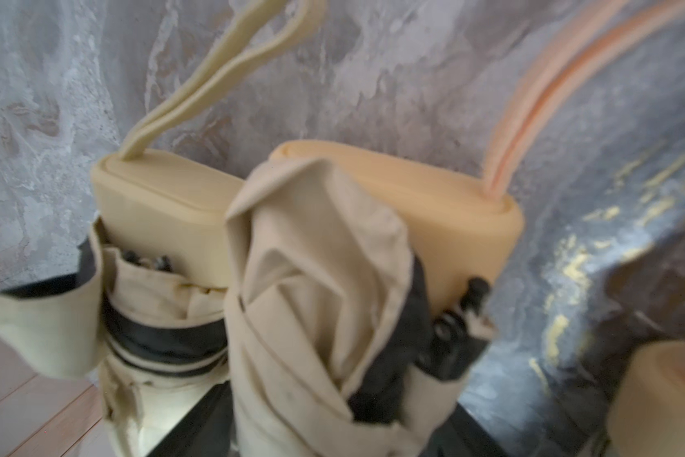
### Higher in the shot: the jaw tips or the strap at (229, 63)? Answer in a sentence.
The strap at (229, 63) is higher in the shot.

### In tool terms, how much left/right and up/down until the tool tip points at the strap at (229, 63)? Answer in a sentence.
To aim the arm at the strap at (229, 63), jog it 2.6 centimetres left and 9.4 centimetres up.

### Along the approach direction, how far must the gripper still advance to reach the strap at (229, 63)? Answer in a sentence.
Counting only the direction the gripper points, the strap at (229, 63) is ahead of the jaw tips by 1.9 centimetres.

